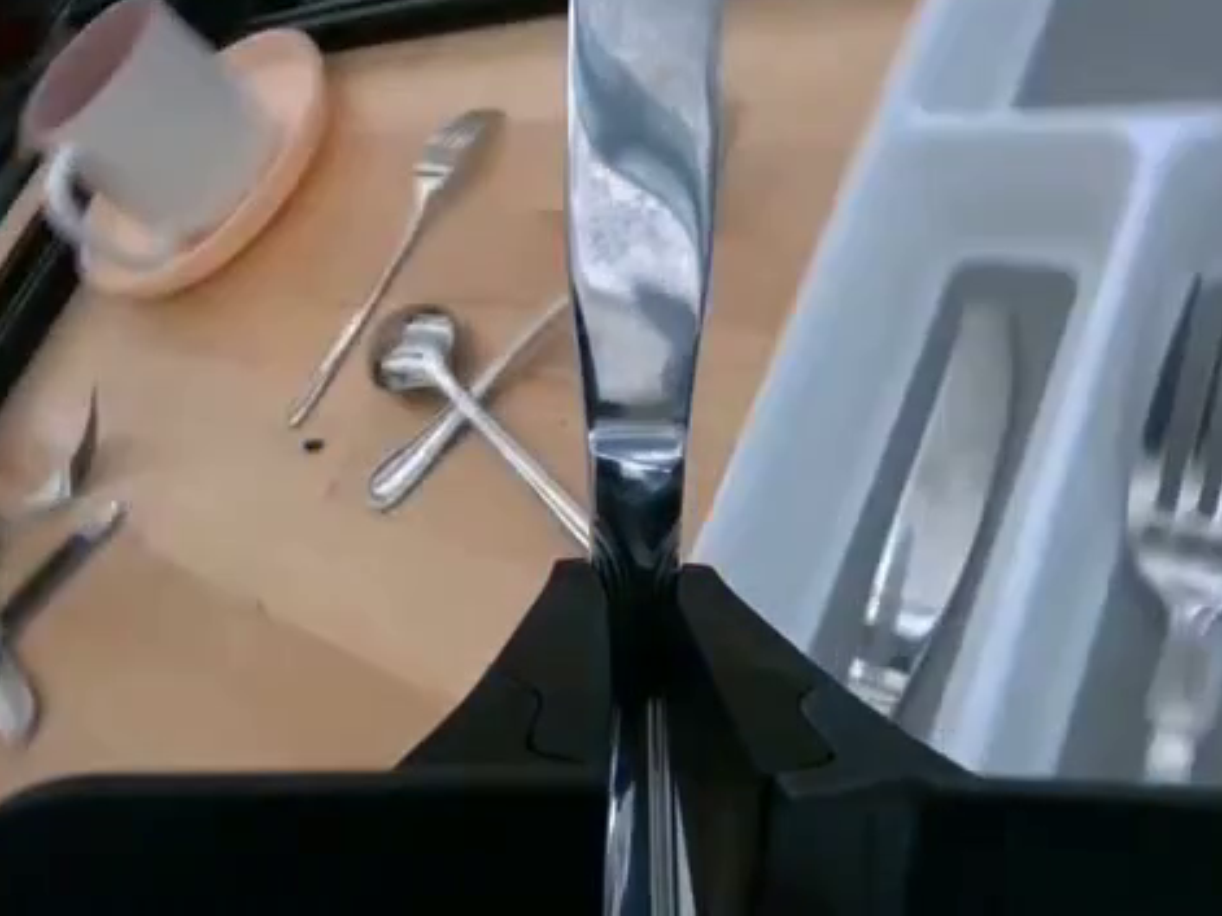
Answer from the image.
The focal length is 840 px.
Find the distance between the knife @ (930,543) and the camera. ~20.3cm
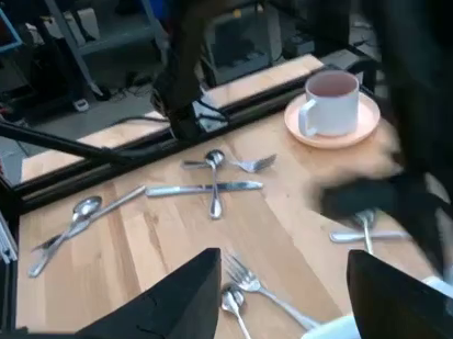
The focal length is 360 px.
Find the distance between the knife @ (241,185) and the camera. ~63.2cm
